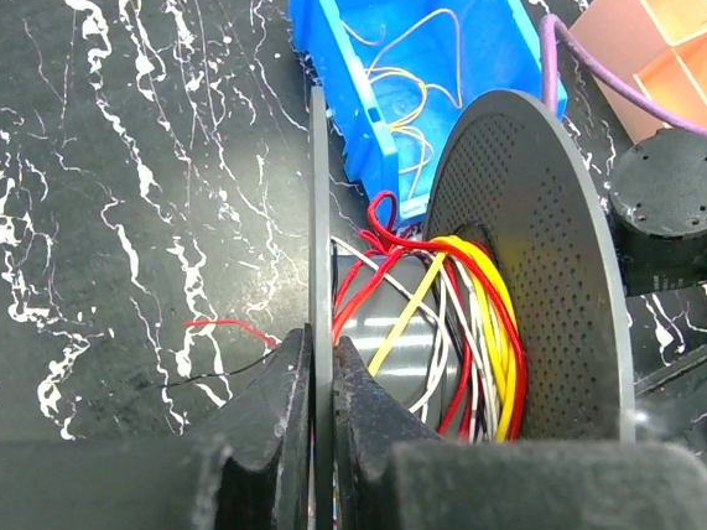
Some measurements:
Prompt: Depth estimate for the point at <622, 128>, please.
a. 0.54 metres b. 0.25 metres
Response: a

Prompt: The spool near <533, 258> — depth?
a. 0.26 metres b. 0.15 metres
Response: b

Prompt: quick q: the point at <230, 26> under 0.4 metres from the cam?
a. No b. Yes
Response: a

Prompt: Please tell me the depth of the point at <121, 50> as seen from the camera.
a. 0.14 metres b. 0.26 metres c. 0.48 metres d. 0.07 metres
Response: c

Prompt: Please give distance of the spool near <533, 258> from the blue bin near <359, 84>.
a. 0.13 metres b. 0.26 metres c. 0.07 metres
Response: b

